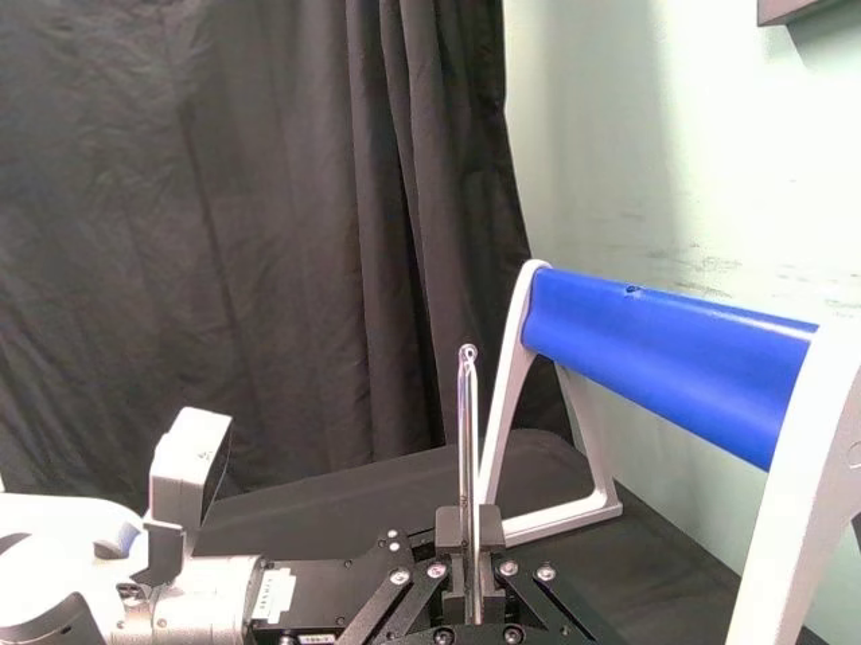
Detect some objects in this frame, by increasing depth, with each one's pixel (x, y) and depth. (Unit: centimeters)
blue and white rack: [782, 397]; 23.5 cm
black curtain: [289, 219]; 110.5 cm

